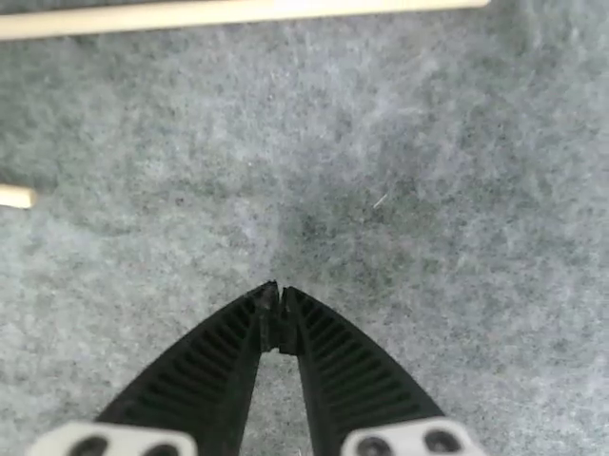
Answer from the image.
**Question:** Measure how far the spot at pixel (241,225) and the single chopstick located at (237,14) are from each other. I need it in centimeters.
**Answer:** Around 5.7 centimeters

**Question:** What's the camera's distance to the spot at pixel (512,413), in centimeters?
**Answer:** Around 15.1 centimeters

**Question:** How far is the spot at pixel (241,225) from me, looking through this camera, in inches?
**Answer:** Around 5.0 inches

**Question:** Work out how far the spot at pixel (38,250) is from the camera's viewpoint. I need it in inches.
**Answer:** Around 4.9 inches

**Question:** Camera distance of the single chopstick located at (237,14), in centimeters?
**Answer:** Around 11.2 centimeters

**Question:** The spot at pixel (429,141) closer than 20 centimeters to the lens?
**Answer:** Yes

